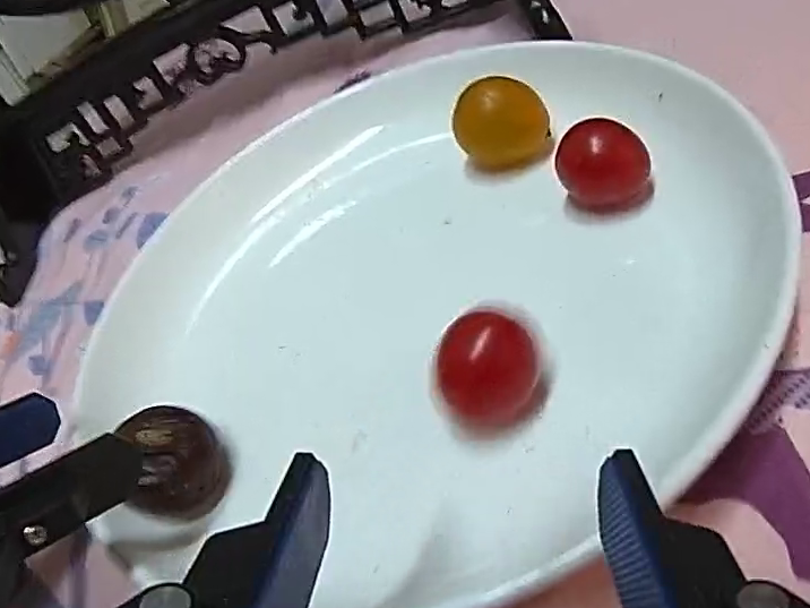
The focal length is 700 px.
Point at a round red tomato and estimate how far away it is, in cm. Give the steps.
Pixel: (487, 370)
Endpoints: (439, 395), (539, 345)
Size in pixels = √((539 - 439)² + (395 - 345)²) = 112 px
Physical size ≈ 3.0 cm
Distance = focal length × physical size / size in pixels = 700 × 3.0 / 112 = 18.8 cm
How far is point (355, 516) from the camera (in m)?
0.190
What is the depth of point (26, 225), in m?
0.415
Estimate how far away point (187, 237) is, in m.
0.293
